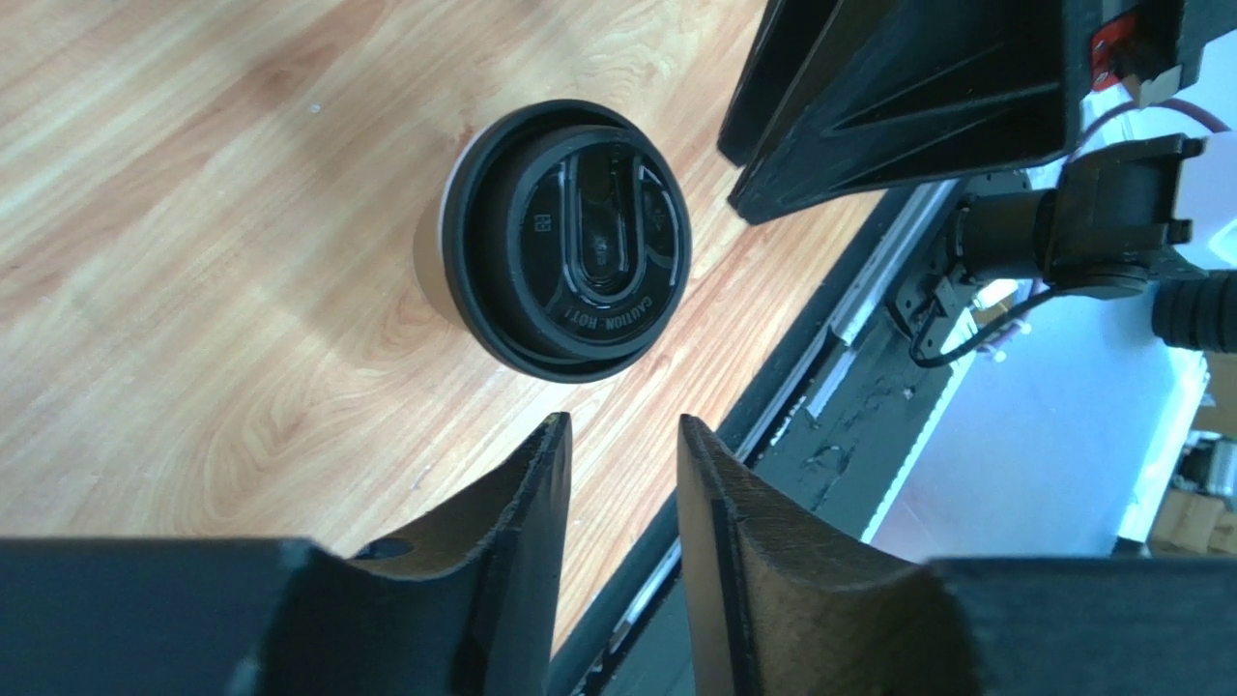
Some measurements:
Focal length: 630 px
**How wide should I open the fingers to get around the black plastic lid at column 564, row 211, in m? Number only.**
0.079

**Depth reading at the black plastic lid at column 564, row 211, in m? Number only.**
0.181

